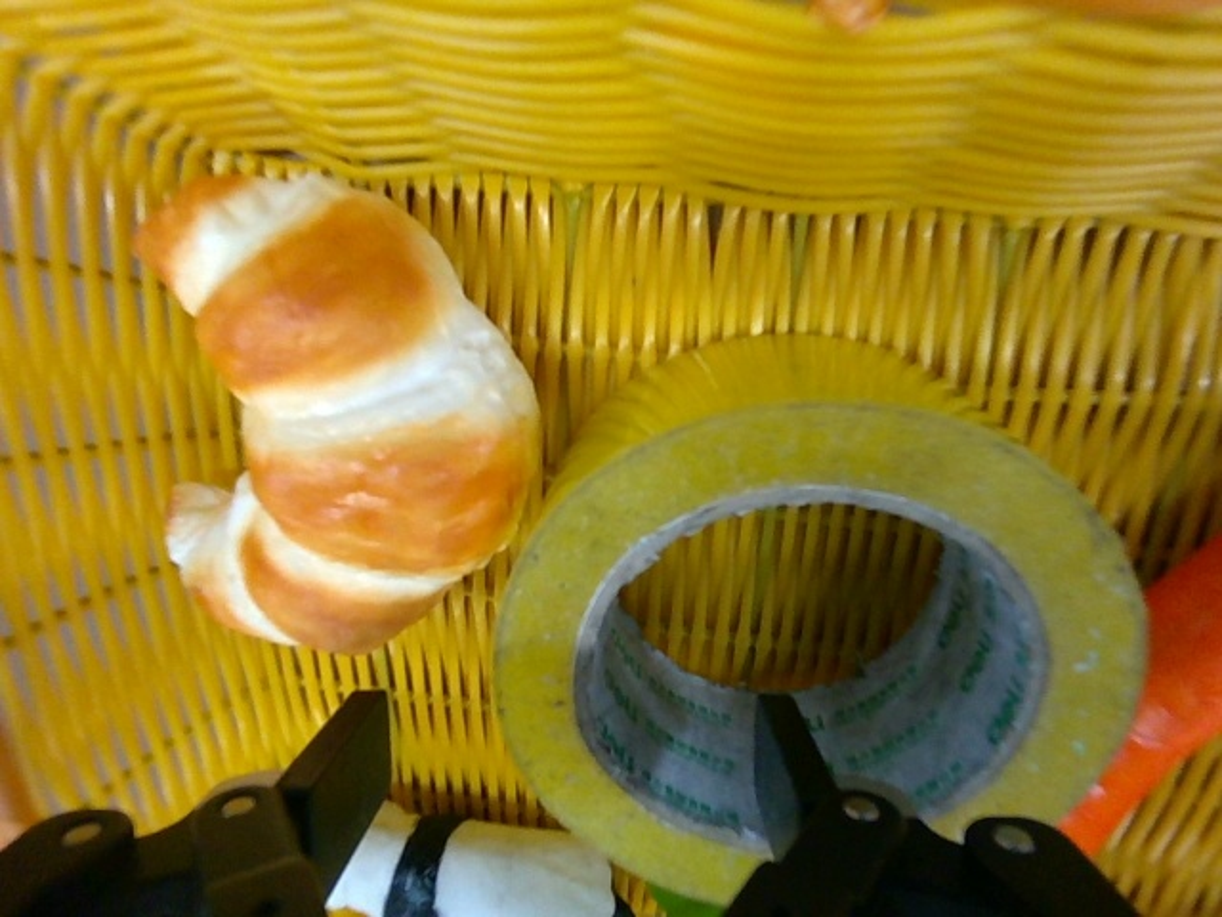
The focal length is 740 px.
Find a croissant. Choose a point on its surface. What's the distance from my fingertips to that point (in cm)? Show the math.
Where the fingertips would meet: pixel (570, 746), depth ≈ 16.4 cm
Croissant: pixel (342, 409), depth ≈ 12.3 cm
Forward = object depth − fingertip depth = 12.3 − 16.4 = -4.1 cm
Right of the fingertips ≈ -3.5 cm
Down from the fingertips ≈ -7.2 cm
Total distance = √(forward² + right² + down²) = √((-4.1)² + (-3.5)² + (-7.2)²) = 9.0 cm
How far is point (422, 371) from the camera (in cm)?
12.6
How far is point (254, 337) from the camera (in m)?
0.122
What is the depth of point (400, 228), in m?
0.129
